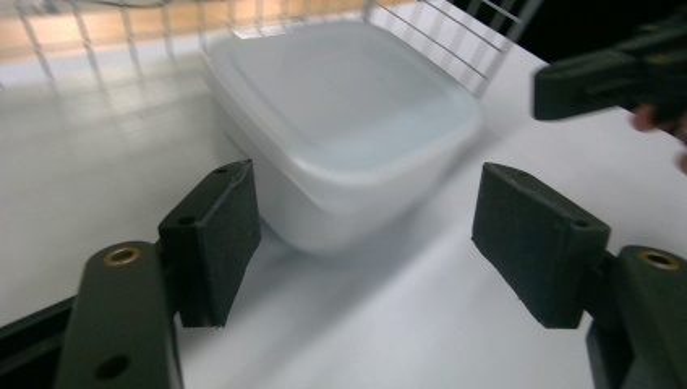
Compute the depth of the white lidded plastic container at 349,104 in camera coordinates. Approximately 17 cm
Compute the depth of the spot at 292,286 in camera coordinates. Approximately 18 cm
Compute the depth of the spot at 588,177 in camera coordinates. Approximately 32 cm
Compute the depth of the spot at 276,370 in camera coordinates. Approximately 16 cm
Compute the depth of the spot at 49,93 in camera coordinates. Approximately 22 cm
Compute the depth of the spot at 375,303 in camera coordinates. Approximately 19 cm
